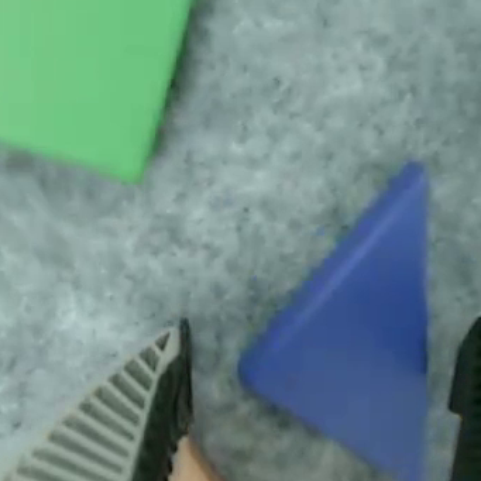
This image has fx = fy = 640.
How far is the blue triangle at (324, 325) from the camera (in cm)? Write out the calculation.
True size ~ 3.1 cm
Endpoints: (268, 325), (426, 325)
Apparent size = 426 - 268 = 158 px
Distance = focal length * true size / apparent size = 640 * 3.1 / 158 = 12.6 cm
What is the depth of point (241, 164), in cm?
11.1
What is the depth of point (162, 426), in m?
0.099
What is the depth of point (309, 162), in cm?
11.2
